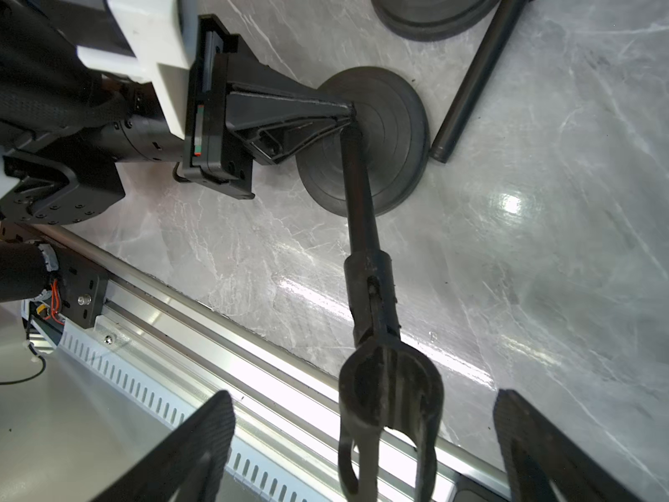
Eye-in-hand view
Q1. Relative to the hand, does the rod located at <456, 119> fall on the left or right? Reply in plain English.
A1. To center on the rod located at <456, 119>, the arm must translate right.

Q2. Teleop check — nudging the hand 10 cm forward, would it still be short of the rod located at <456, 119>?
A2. yes

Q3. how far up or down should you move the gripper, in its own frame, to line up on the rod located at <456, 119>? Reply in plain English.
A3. The gripper's vertical error to the rod located at <456, 119>, expressed in its own frame, is 7.3 cm up.

